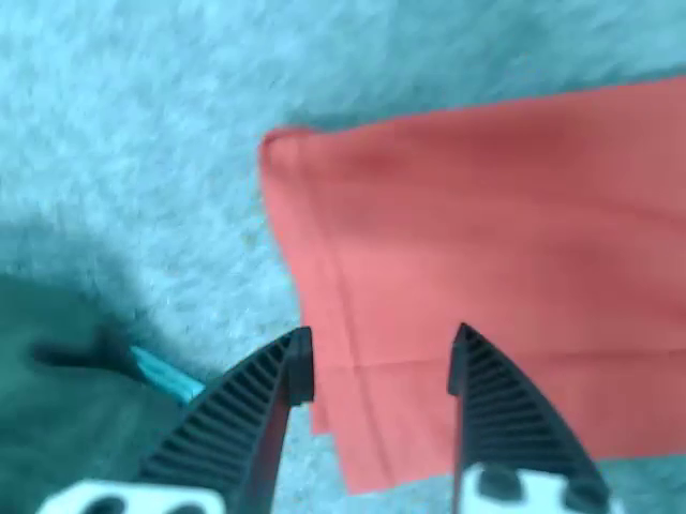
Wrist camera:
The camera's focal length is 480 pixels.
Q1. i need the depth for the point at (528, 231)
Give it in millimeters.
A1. 188

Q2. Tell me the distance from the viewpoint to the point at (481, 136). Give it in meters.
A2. 0.184

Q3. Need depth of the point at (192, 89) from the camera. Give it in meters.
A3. 0.192

